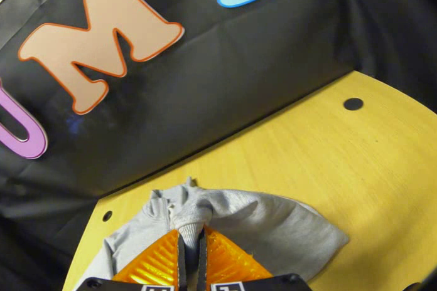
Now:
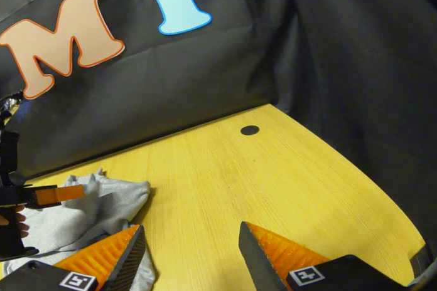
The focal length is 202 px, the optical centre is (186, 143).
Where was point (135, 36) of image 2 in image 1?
[192, 15]
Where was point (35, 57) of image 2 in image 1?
[74, 63]
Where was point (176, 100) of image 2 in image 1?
[264, 81]
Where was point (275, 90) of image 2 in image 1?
[357, 55]
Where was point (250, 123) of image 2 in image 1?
[349, 96]
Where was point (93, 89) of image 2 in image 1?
[158, 87]
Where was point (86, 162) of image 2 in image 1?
[164, 171]
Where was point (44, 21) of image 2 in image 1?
[70, 20]
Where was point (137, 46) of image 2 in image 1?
[199, 27]
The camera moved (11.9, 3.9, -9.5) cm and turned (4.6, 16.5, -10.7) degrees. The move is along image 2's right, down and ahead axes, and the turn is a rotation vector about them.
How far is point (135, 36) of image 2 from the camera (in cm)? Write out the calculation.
Same point in image 1: (192, 15)
Lens distortion: too large to triangulate
Depth ≈ 54.0 cm
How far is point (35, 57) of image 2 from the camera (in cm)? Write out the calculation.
Same point in image 1: (74, 63)
Lens distortion: too large to triangulate
Depth ≈ 46.5 cm
